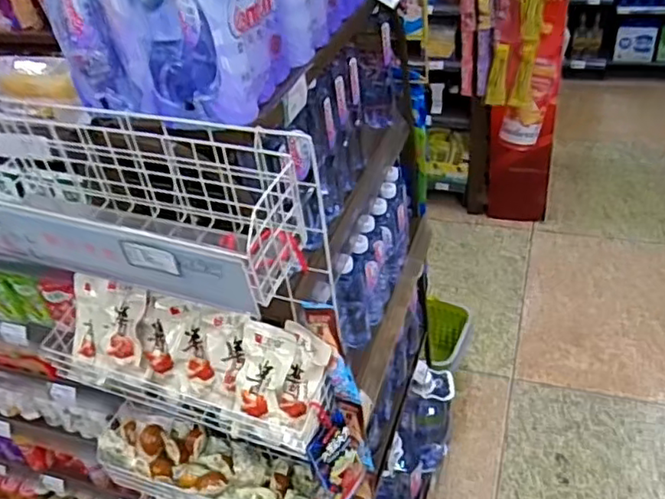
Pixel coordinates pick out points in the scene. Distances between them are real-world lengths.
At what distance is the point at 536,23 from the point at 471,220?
2.812 feet

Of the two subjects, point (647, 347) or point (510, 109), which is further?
point (510, 109)

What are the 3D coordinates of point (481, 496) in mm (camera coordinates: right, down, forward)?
(412, 681, 1700)

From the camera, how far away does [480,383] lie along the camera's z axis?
1979 millimetres

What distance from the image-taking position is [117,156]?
68.2 centimetres

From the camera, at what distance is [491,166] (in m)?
2.434

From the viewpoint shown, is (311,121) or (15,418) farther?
(15,418)

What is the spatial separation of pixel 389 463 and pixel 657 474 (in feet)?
2.880

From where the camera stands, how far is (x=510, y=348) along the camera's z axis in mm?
2084

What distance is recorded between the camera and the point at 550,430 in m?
1.828

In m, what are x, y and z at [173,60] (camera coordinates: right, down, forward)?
(-0.158, -0.188, 0.611)

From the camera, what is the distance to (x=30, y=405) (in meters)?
1.319

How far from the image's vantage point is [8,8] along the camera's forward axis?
1.012 m

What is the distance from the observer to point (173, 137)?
0.637 m

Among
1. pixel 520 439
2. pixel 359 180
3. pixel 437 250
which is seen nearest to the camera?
pixel 359 180

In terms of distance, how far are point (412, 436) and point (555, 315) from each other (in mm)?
900

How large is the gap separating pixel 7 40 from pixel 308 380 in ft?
2.551

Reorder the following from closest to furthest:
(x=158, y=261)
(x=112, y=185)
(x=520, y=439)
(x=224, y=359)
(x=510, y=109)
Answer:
(x=158, y=261), (x=112, y=185), (x=224, y=359), (x=520, y=439), (x=510, y=109)

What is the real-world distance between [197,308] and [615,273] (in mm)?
1928

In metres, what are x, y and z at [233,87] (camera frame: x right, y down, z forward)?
(-0.098, -0.161, 0.614)

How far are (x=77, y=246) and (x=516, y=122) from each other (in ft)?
6.502

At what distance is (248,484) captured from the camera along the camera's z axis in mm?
907

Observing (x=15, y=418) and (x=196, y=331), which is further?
(x=15, y=418)
